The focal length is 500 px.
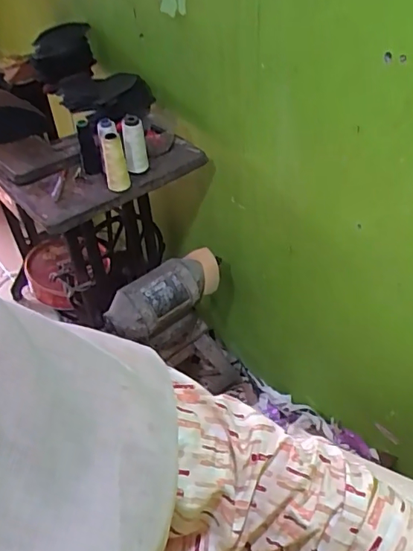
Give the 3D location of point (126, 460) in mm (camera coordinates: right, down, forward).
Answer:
(-42, 96, 259)

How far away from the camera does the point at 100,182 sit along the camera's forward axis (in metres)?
1.077

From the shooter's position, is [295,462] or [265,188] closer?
[295,462]

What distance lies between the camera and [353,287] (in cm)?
107.4

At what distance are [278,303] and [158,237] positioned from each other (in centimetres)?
42.0

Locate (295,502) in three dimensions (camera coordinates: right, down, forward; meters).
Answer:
(0.056, 0.144, 0.316)

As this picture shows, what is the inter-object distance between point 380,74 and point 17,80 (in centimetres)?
112.6

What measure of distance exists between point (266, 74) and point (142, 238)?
623 millimetres

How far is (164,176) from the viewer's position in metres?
1.108

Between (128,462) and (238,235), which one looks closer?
(128,462)

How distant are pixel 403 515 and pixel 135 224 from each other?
1.177 m

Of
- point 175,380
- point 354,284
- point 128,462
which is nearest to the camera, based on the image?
point 128,462

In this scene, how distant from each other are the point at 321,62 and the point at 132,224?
27.24 inches

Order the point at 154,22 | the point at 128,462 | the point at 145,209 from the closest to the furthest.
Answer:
the point at 128,462 → the point at 154,22 → the point at 145,209

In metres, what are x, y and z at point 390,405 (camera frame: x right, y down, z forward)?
(0.406, 0.286, 1.100)

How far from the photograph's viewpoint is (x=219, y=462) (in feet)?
1.034

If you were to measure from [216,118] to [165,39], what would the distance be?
220 millimetres

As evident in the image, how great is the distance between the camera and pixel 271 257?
1.249 m

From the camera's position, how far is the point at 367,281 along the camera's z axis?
3.362 feet

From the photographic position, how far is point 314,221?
3.548ft

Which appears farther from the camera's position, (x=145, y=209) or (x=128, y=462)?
(x=145, y=209)

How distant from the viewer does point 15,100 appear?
1237 mm

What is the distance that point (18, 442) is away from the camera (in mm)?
223
